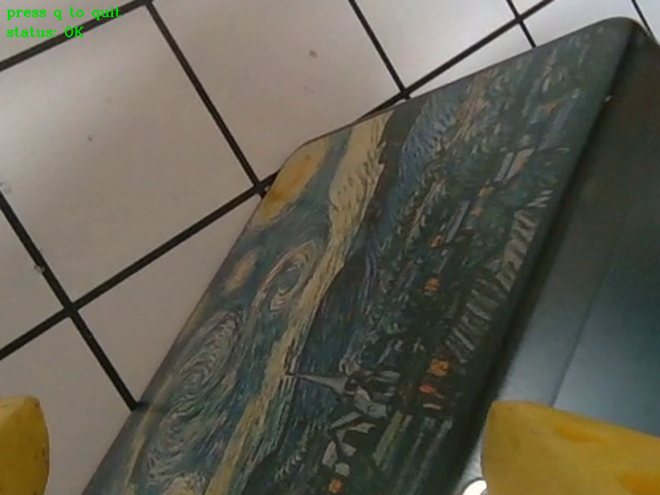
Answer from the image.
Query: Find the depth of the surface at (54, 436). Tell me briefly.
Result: 24.2 cm, roughly.
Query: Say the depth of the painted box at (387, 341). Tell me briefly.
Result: I'd say 14.4 cm.
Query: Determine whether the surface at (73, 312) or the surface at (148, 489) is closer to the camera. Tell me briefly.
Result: The surface at (148, 489) is nearer.
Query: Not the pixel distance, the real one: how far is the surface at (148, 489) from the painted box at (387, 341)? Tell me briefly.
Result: Roughly 10.0 cm.
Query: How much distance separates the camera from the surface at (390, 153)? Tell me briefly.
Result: Depth: 20.9 cm.
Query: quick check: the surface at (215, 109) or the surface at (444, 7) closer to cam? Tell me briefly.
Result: That's the surface at (215, 109).
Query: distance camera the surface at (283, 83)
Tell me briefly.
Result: Looks like 30.0 cm.
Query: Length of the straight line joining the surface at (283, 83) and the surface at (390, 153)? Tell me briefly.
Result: About 11.1 cm, straight-line.
